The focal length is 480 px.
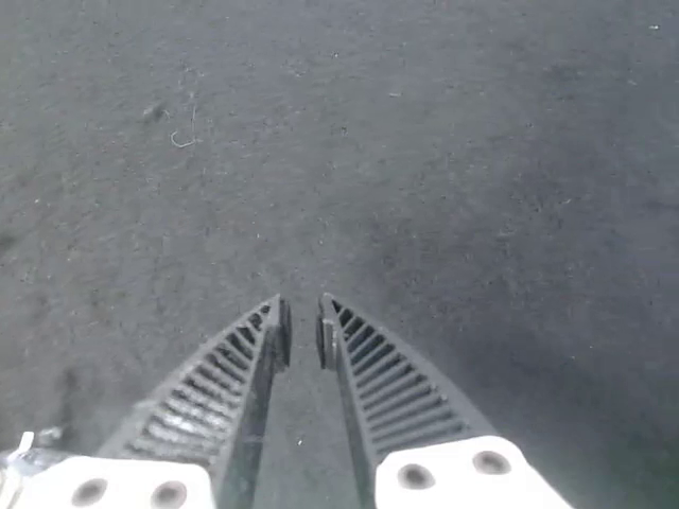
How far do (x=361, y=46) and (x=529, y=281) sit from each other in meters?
0.118

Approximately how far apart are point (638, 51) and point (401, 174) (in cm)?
9.7

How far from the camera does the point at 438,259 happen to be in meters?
0.173

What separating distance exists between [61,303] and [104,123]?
0.273 feet

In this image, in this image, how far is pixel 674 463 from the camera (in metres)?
0.142

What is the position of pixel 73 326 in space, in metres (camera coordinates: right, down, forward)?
(-0.105, 0.032, 0.197)

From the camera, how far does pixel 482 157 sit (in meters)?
0.180

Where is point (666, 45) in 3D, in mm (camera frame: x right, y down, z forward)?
(122, -74, 175)

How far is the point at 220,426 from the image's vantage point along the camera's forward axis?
0.089 metres

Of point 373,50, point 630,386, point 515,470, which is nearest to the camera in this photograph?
point 515,470

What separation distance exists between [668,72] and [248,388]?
7.15 inches

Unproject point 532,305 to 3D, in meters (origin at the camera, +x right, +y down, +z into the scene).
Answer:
(0.067, 0.019, 0.162)

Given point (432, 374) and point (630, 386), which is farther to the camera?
point (630, 386)

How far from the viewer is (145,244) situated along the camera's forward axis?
200 millimetres

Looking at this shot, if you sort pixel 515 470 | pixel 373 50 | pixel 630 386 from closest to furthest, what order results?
1. pixel 515 470
2. pixel 630 386
3. pixel 373 50

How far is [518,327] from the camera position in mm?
161

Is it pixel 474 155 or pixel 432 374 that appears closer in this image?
pixel 432 374

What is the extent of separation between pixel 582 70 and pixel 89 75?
21.6cm

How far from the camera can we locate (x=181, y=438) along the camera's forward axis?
8.6 centimetres

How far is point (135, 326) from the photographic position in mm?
191

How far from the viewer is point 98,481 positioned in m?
0.075

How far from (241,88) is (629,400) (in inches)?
7.34

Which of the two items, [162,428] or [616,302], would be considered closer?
[162,428]
